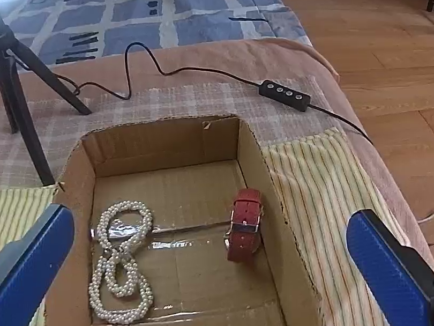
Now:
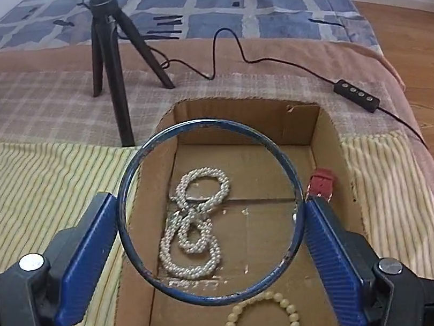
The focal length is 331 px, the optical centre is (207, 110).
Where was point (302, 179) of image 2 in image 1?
[230, 200]
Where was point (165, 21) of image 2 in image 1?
[80, 41]
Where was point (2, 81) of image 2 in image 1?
out of view
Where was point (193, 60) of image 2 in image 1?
[107, 80]
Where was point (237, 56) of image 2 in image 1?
[153, 70]
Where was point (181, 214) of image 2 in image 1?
[105, 255]
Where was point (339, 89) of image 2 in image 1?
[265, 91]
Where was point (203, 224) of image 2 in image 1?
[128, 265]
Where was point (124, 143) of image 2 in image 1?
[43, 182]
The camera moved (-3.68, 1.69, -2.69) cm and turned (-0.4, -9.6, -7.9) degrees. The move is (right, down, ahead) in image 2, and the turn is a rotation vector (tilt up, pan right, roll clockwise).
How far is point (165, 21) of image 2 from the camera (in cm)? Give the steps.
Match in image 1: (80, 41)
Lens distortion: too large to triangulate
Depth ≈ 68.4 cm
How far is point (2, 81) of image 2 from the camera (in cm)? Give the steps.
Match in image 1: out of view, so can't triangulate
Depth ≈ 52.0 cm
